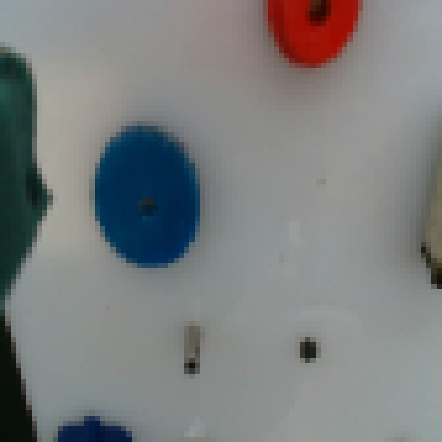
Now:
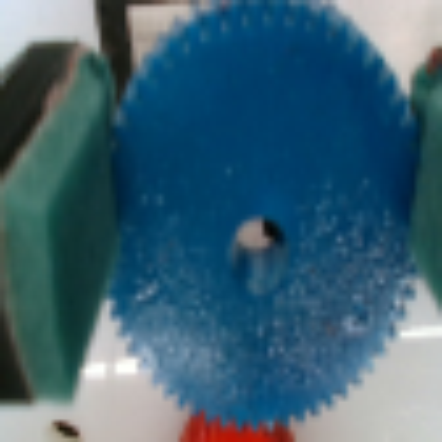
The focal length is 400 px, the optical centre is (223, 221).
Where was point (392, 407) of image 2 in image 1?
out of view
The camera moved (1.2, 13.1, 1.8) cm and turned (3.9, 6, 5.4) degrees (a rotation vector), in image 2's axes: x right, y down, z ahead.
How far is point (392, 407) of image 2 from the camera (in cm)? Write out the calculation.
Same point in image 1: out of view, so can't triangulate
Depth by eye ≈ 39.4 cm
